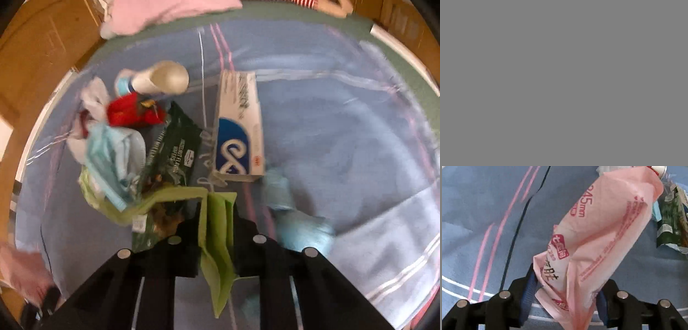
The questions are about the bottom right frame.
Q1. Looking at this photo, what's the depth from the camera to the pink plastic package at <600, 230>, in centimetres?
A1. 9.2 centimetres

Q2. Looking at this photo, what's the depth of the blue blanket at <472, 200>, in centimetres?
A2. 20.3 centimetres

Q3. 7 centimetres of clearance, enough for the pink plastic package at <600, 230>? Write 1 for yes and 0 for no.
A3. 1

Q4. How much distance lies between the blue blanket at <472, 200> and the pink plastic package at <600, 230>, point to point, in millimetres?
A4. 207 millimetres

